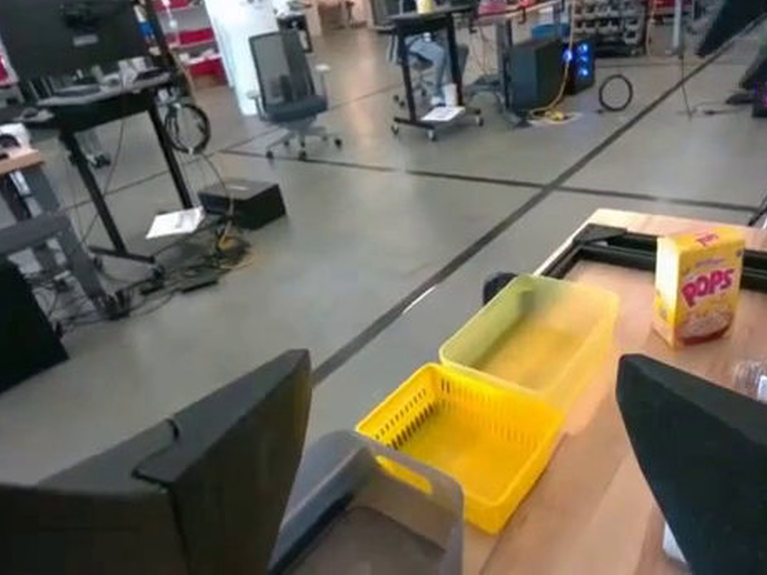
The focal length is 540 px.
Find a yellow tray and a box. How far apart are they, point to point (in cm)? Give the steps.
Yellow tray: at (532, 344), depth ≈ 63.5 cm
Box: at (699, 257), depth ≈ 54.2 cm
Gap across the image ≈ 17.8 cm
Depth gap = 63.5 - 54.2 = 9.3 cm
Distance = √(gap across the image² + depth gap²) = √(17.8² + 9.3²) = 20.1 cm
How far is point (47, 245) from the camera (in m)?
2.754
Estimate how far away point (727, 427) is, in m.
0.074
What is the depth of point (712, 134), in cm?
355.4
